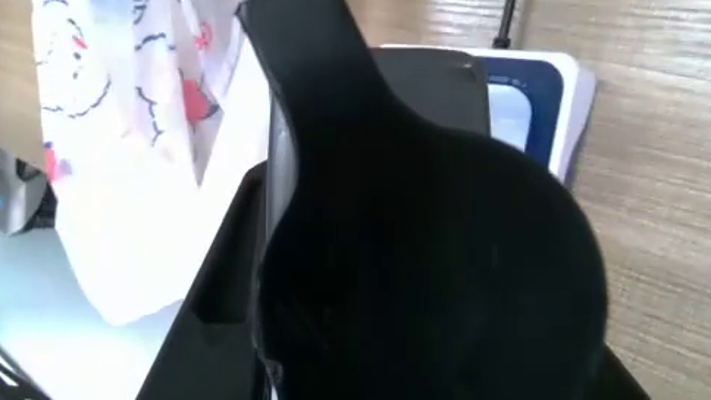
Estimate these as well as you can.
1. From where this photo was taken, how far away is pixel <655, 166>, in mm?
About 225 mm.
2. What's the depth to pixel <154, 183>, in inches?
About 13.7 in.
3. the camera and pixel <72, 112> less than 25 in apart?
Yes.
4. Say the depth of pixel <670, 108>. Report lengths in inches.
About 8.7 in.
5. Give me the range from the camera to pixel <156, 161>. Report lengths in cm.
About 35.0 cm.
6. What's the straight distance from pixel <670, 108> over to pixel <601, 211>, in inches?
About 2.1 in.
